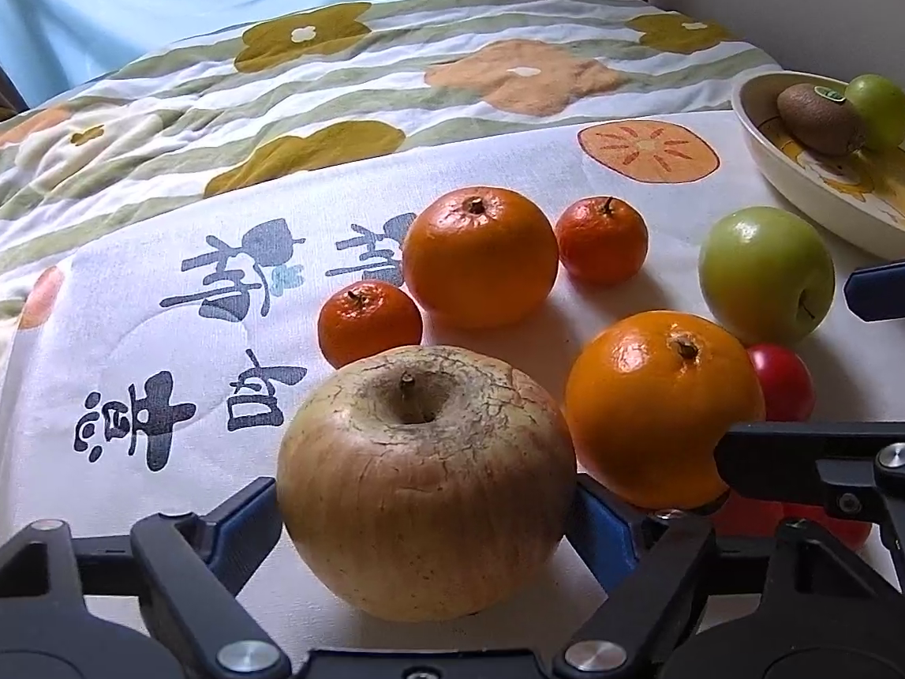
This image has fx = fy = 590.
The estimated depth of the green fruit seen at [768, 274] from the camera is 18.0 centimetres.
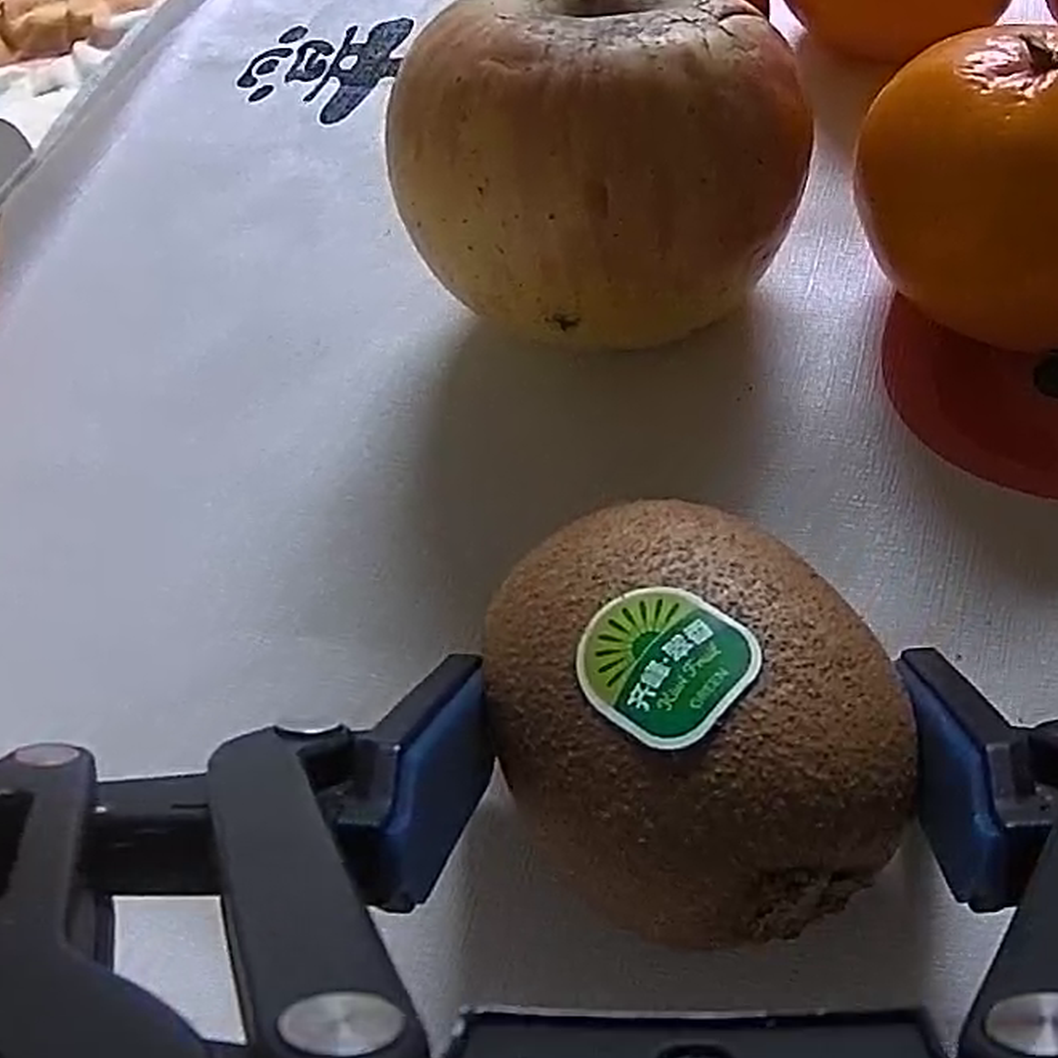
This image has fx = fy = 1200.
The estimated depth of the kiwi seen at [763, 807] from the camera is 12.1 centimetres.
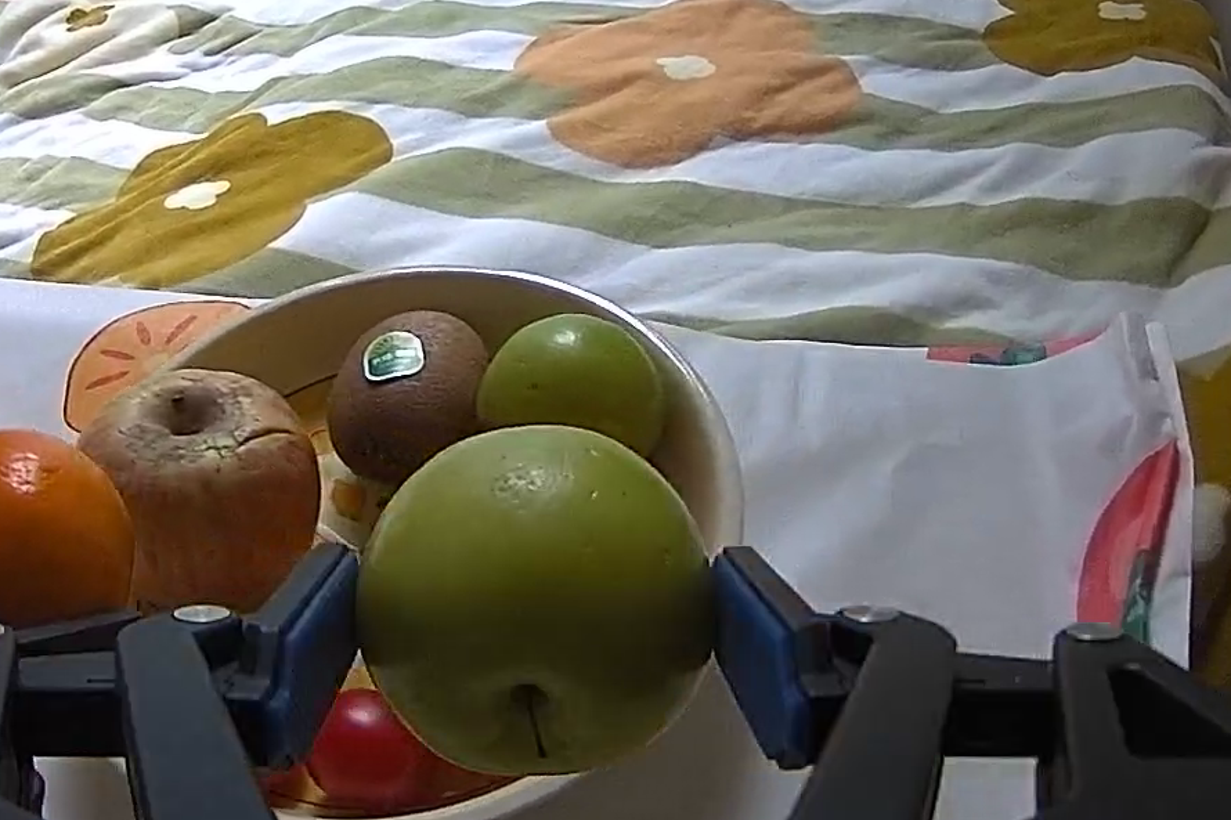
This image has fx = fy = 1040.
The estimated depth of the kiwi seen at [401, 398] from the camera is 29.9 centimetres.
